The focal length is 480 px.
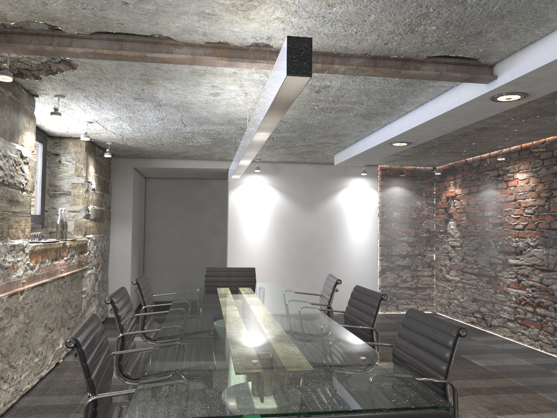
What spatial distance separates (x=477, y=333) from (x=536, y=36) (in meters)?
2.95

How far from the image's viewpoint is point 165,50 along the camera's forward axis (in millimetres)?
2472

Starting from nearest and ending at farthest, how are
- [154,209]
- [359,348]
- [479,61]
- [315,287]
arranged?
[359,348] < [479,61] < [315,287] < [154,209]

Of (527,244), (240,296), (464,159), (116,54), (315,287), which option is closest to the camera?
(116,54)

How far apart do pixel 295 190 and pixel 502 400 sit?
159 inches

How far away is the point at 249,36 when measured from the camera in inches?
93.5

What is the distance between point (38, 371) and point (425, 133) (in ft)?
11.7

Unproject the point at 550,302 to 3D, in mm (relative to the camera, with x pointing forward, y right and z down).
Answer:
(3519, 1986, 681)

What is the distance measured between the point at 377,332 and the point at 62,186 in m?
3.82

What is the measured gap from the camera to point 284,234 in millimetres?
6818

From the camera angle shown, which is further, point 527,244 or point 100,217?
point 100,217

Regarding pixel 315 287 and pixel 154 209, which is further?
pixel 154 209

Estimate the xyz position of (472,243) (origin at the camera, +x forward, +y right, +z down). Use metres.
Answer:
(4.56, 1.83, 0.32)

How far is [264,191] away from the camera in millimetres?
6797

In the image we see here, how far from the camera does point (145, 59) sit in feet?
8.10

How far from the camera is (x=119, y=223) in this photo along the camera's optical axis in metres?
6.48

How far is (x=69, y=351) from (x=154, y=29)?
135 inches

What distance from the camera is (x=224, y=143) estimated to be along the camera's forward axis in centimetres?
538

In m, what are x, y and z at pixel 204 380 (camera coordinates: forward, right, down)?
(1.57, -0.24, 0.56)

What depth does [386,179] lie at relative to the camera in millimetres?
6743

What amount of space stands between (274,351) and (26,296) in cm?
230

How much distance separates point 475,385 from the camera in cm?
378

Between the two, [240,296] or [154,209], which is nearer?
[240,296]
